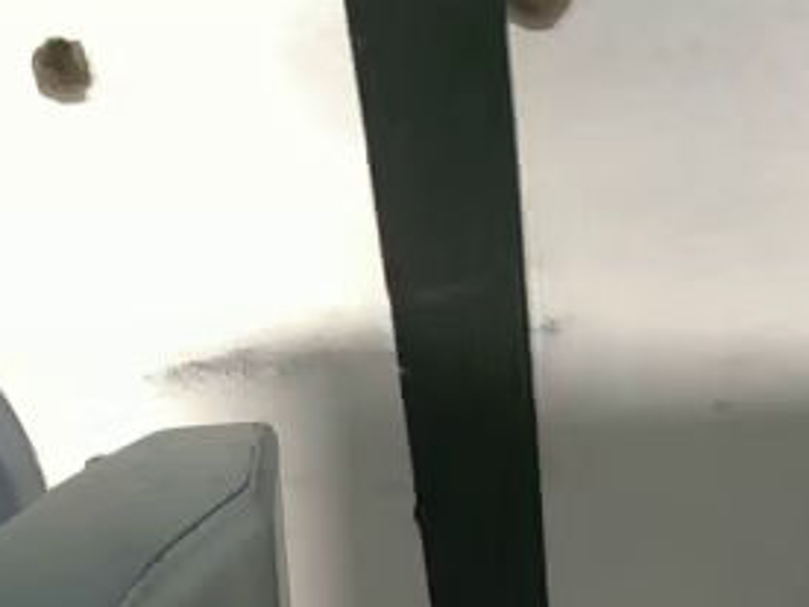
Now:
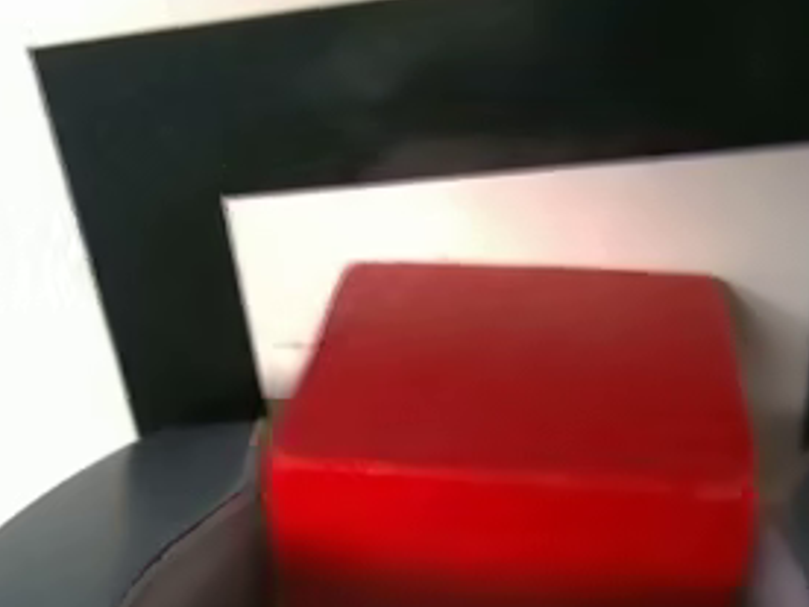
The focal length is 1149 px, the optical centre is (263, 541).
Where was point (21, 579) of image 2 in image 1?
moved
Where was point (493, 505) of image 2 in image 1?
out of view
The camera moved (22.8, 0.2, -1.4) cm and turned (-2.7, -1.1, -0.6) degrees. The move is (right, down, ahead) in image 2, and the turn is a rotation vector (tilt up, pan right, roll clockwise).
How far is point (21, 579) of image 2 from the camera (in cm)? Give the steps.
Same point in image 1: it moved, so can't triangulate
Estimated depth ≈ 9.6 cm
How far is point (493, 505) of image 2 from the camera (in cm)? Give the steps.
Same point in image 1: out of view, so can't triangulate
Estimated depth ≈ 9.4 cm
